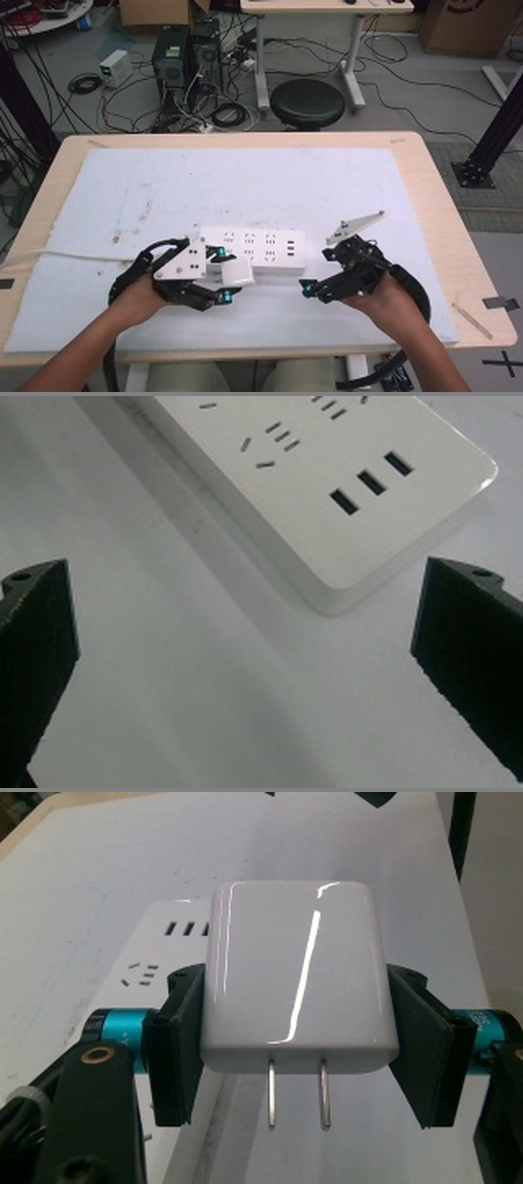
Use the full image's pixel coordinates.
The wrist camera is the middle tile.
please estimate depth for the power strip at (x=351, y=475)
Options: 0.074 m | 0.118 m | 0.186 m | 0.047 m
0.186 m
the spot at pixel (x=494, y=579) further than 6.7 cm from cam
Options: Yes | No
Yes
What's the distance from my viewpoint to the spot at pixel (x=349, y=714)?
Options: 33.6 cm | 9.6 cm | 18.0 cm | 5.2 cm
18.0 cm
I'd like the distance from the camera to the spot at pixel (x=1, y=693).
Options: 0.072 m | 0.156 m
0.072 m
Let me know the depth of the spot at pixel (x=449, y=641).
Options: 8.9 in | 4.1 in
4.1 in
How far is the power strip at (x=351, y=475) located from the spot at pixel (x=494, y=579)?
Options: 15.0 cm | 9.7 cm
9.7 cm
